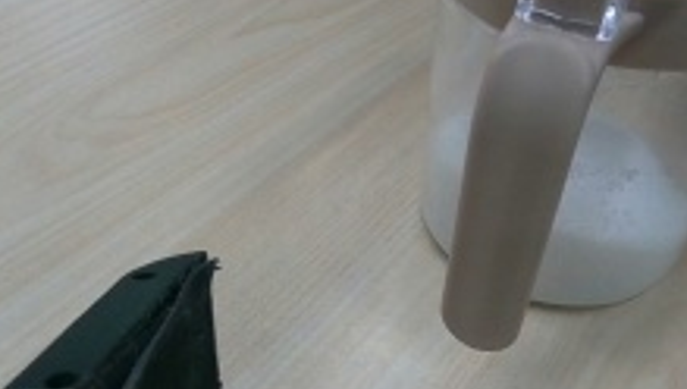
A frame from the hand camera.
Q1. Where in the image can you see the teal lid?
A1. no teal lid in view

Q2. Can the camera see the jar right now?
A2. yes

